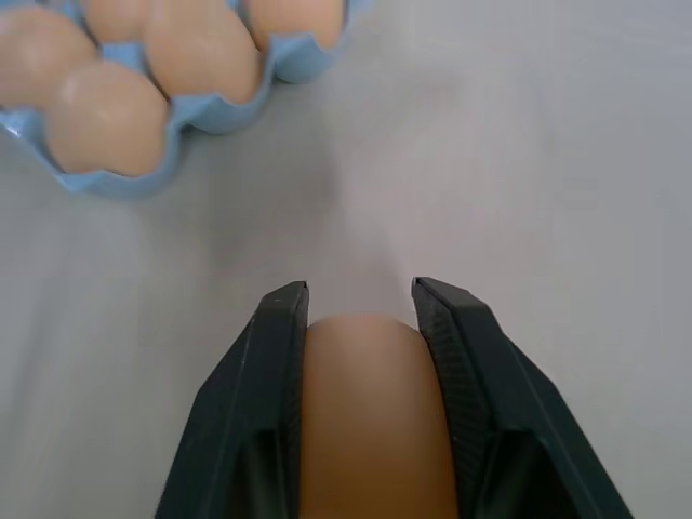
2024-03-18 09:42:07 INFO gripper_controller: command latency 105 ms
Q: Guess how far the point at (351, 436) is from the lens. Say it as you would aloud.
A: three inches
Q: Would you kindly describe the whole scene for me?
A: Two dark gripper jaws hold a brown egg at the bottom of the view. At the upper left, several more brown eggs sit in a light blue carton. Everything is above a plain, pale grey surface.
Q: Is the loose egg @ (367, 411) located more distant from the camera compared to the point at (278, 233)? Answer yes or no.
A: no
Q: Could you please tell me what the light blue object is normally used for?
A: Holding and protecting eggs.
Q: Quick one: depth of the point at (403, 456)? Say it as you would aloud.
A: three inches
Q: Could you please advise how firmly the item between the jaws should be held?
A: Gently, as it could crack.
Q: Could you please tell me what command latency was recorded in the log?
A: The recorded command latency was 105 ms.
Q: which is deeper the point at (227, 55) or the point at (258, 348)
A: the point at (227, 55)
